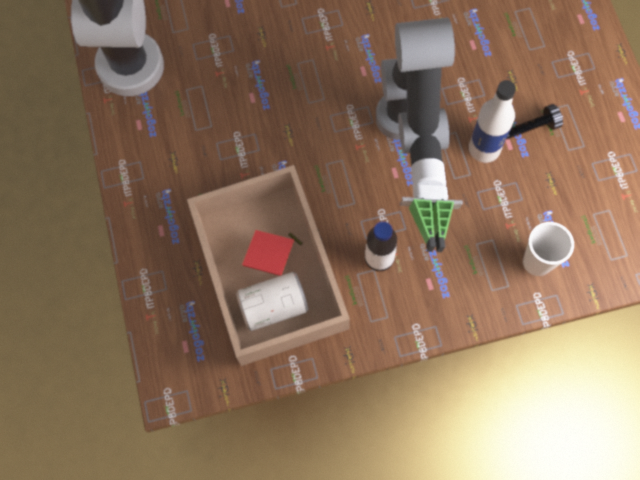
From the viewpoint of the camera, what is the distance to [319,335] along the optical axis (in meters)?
1.493

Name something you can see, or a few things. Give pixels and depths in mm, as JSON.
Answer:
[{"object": "can", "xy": [272, 301], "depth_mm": 1467}]

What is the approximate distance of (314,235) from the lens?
150.4 cm

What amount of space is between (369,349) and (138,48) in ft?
2.310

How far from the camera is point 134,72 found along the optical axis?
5.438 ft

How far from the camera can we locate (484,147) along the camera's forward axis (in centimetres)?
156.6

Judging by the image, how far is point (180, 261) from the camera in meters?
1.574

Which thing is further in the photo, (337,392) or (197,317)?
(337,392)

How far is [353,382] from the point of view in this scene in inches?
85.16

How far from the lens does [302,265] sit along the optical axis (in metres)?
1.563

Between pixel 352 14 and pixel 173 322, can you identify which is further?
pixel 352 14

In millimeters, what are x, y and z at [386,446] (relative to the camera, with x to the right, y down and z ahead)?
(163, 505, 2110)

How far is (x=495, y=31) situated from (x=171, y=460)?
1.256 m

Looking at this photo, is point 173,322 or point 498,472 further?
point 498,472

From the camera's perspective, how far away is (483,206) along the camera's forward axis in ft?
5.232

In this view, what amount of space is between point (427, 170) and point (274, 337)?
398mm

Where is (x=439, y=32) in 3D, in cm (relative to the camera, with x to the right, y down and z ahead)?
(17.1, -29.6, 123.2)

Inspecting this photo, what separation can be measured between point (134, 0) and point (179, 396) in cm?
69.5
